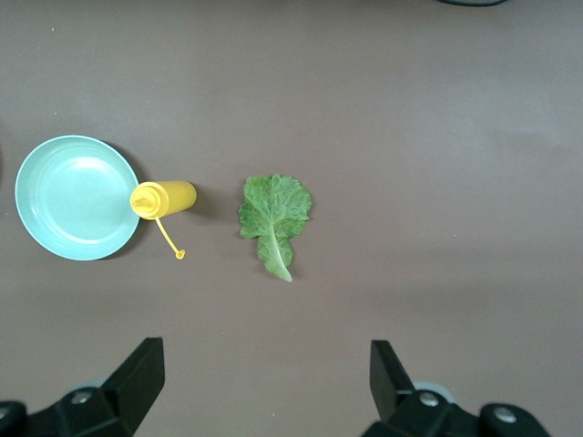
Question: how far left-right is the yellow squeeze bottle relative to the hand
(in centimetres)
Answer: left: 15.5 centimetres

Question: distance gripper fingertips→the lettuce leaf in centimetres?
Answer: 40.6 centimetres

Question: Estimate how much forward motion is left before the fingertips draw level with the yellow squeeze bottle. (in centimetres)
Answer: 27.2 centimetres

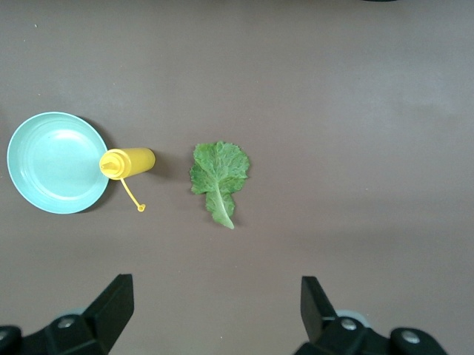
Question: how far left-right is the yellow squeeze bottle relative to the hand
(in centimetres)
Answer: left: 16.4 centimetres

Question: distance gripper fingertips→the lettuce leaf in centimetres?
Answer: 40.2 centimetres

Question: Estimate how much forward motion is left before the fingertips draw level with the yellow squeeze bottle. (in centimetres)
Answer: 26.9 centimetres

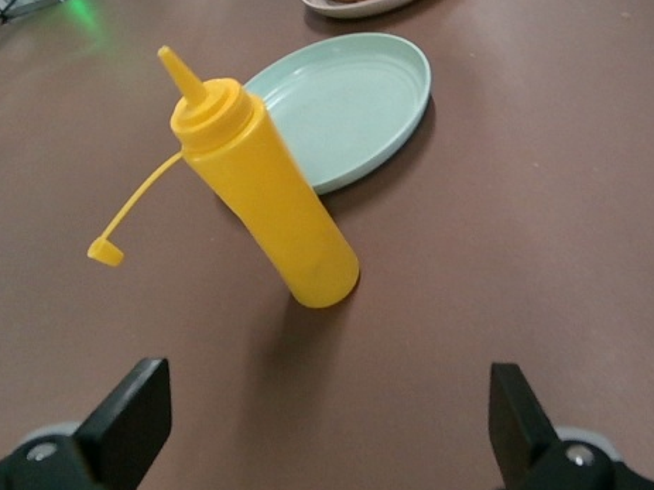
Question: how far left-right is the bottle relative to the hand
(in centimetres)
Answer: left: 5.0 centimetres

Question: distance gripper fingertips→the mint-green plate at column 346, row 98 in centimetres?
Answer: 34.0 centimetres

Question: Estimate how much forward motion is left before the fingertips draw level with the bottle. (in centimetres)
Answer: 9.3 centimetres

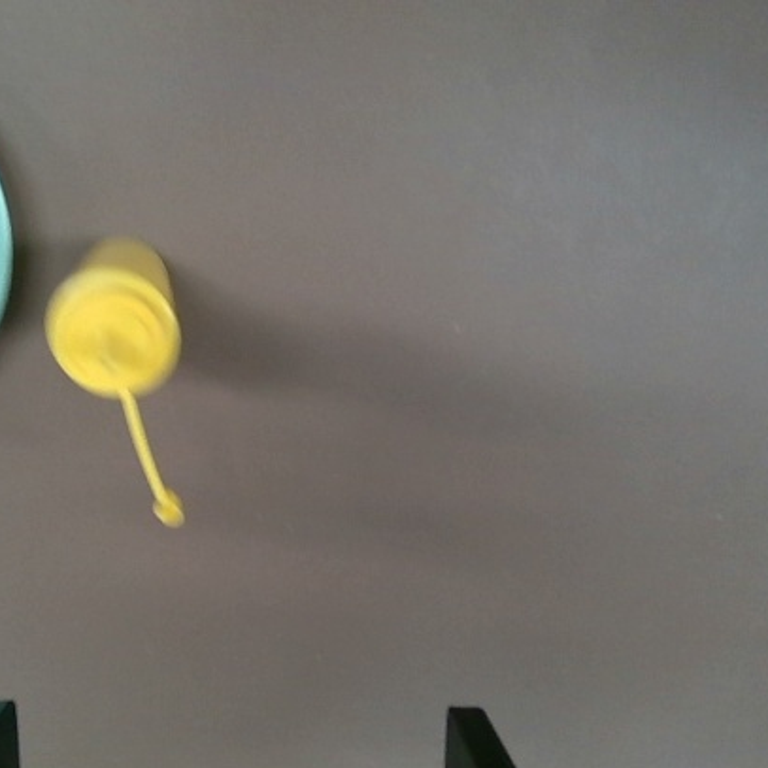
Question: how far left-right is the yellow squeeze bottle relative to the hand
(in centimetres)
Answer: left: 5.1 centimetres

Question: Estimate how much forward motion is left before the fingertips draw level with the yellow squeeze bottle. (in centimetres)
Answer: 11.0 centimetres

